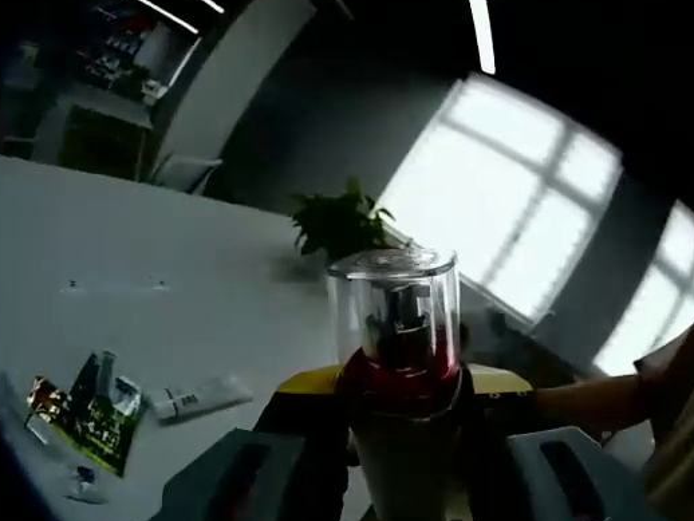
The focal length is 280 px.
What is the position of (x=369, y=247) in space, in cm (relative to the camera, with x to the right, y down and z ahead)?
(7.8, -4.7, 100.5)

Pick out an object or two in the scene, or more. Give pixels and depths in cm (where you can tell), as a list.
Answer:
- white tube (198, 395): 35.0 cm
- clear cap (393, 306)

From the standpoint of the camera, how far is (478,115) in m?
2.052

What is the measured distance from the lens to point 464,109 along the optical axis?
210.2cm

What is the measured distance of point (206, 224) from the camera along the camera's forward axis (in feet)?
3.046

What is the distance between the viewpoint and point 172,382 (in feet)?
1.190

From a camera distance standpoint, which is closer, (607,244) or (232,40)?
(607,244)

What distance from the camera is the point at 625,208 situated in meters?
1.453

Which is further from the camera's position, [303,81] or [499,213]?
[303,81]

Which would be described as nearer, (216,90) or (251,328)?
(251,328)

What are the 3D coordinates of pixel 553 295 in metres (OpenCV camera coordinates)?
(1.621, 0.302, 1.810)

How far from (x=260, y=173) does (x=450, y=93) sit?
2.077 meters

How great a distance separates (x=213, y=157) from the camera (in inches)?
100.34

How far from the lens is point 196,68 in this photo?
5.923ft

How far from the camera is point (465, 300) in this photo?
6.989ft

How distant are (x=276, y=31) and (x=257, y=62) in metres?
0.350

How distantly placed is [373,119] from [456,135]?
77.9 centimetres

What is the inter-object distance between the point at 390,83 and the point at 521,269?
6.835ft
